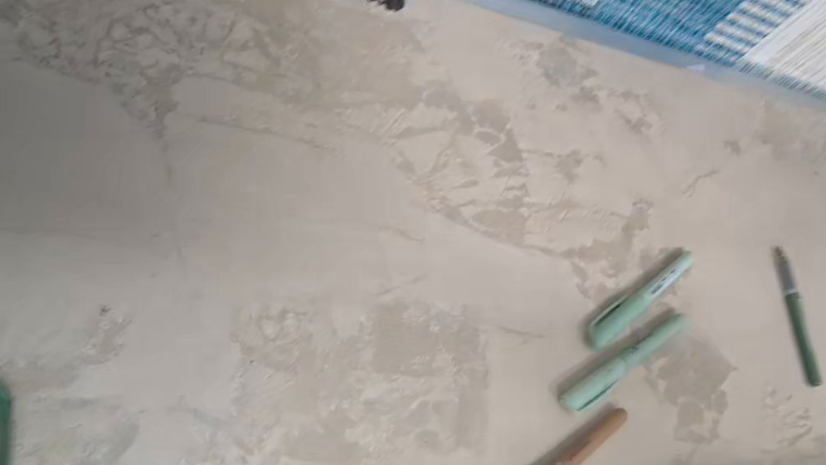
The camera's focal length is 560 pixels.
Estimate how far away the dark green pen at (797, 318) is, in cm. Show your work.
Physical span ≈ 12.3 cm
Edge pixels: (778, 247), (815, 385)
Span in the image = √((815 − 778)² + (385 − 247)²) = 143 px
Distance = focal length × physical span / span in the image = 560 × 12.3 / 143 = 48.2 cm
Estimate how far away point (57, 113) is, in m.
0.265
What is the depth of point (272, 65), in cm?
32.5
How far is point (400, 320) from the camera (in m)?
0.322
